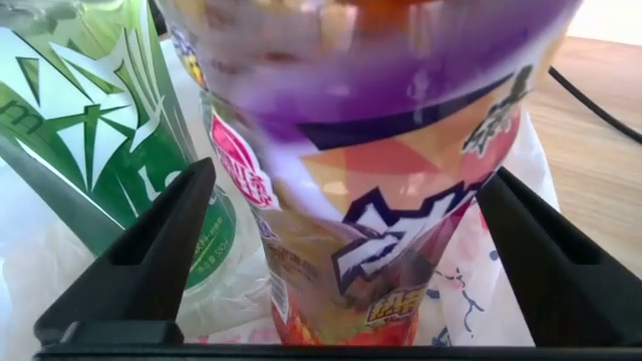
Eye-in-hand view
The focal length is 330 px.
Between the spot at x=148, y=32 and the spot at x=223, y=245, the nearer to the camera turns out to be the spot at x=148, y=32.
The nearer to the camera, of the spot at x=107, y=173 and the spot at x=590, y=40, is the spot at x=107, y=173.
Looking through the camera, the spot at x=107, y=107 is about 91 millimeters away.
